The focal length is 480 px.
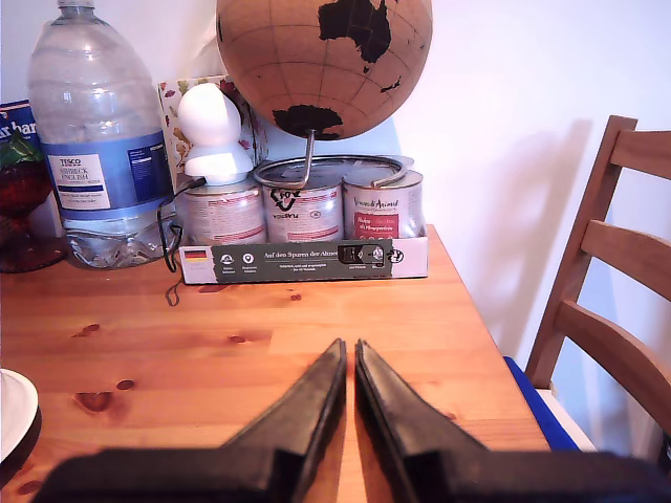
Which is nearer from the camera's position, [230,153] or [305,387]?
[305,387]

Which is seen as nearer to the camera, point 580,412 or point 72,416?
point 72,416

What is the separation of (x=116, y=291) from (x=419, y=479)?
0.577 meters

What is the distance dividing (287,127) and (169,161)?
0.803 ft

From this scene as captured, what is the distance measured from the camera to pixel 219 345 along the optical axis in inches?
18.08

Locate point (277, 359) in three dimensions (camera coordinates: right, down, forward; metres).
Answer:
(-0.059, 0.099, 0.435)

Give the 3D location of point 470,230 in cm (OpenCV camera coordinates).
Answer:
(22.4, -3.7, 83.2)

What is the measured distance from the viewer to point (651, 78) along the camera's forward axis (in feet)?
2.423

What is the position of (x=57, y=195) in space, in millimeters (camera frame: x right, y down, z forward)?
(-386, -76, 651)

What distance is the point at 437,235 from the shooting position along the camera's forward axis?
29.87 inches

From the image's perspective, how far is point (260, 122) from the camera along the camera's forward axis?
0.694 meters

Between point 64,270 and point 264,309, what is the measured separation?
0.303 metres

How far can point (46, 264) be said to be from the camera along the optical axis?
2.153ft

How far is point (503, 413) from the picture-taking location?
363mm

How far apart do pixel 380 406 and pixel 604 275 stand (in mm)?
869

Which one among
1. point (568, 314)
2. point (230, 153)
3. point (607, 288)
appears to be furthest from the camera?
point (607, 288)

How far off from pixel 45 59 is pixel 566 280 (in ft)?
2.670

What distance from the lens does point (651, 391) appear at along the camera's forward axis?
0.593 metres

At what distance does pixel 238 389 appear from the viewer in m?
0.398

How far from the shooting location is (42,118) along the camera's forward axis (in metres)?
0.613

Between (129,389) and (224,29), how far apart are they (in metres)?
0.364

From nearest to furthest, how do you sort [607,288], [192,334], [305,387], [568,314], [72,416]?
[305,387]
[72,416]
[192,334]
[568,314]
[607,288]

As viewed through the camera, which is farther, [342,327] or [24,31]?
[24,31]
